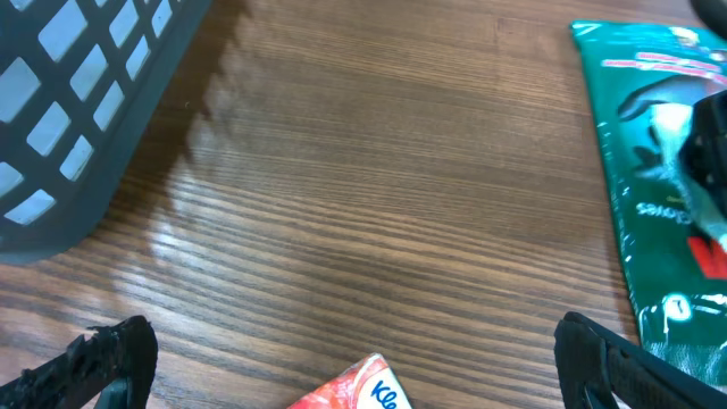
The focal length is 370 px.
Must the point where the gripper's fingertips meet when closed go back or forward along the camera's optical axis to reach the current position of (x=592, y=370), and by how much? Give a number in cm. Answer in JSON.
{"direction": "back", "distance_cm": 2.1}

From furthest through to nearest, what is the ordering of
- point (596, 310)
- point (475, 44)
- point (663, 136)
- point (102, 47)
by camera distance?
point (475, 44) → point (663, 136) → point (596, 310) → point (102, 47)

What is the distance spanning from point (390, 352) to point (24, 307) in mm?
193

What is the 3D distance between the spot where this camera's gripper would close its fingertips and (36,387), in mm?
64

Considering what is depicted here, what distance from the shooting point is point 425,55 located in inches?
12.04

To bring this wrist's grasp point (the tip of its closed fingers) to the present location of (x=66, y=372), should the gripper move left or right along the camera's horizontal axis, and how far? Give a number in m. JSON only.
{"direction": "left", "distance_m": 0.052}

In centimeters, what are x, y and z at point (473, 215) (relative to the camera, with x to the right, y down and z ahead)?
(7.0, 0.6, 23.9)

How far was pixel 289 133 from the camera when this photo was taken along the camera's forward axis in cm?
25.6

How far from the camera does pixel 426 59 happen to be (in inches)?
11.96

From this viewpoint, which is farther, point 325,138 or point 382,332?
point 325,138

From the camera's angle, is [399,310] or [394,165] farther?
[394,165]

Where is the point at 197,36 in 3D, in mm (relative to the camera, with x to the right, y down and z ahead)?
(-134, -136, 293)

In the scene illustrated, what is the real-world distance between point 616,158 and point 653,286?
9.4 centimetres

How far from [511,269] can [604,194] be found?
0.096m

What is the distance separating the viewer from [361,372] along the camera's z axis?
164 millimetres

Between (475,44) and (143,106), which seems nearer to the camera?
(143,106)

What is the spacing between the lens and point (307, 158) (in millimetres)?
248

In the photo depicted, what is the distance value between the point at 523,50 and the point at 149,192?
1.030 feet

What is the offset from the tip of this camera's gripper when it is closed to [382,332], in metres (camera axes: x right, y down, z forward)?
(0.011, 0.035, 0.105)

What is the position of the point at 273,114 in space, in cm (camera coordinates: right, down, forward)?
(-6.5, -6.5, 26.3)

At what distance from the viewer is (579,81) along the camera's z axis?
1.008ft

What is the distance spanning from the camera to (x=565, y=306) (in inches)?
8.49

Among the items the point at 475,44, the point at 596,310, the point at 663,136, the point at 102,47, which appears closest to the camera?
the point at 102,47

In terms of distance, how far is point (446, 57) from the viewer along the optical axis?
1.008ft

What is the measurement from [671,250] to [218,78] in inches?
12.86

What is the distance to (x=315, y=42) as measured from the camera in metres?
0.302

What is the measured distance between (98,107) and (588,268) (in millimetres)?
290
